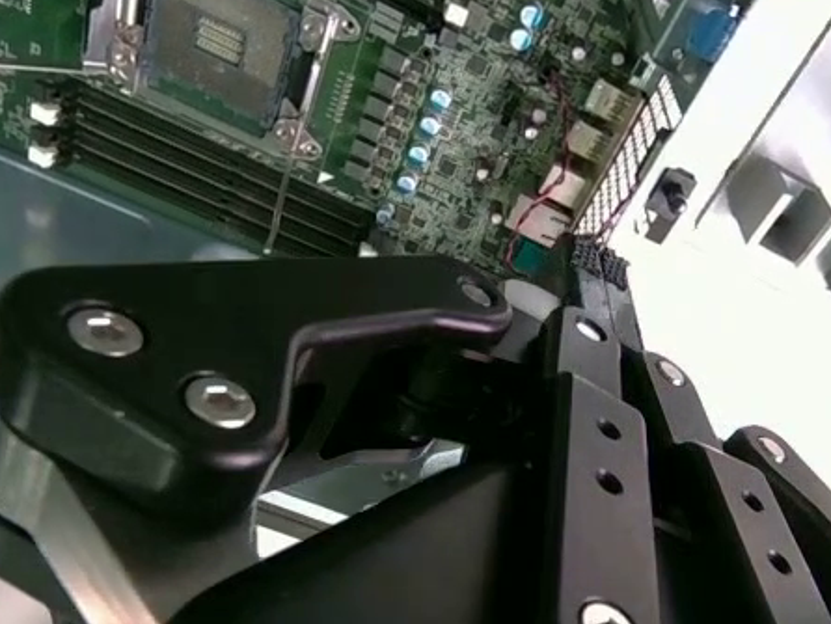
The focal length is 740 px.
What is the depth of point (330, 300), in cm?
9.8
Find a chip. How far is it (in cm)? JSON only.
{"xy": [222, 40], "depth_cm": 30.3}
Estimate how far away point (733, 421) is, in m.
0.441
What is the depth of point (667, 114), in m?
0.244
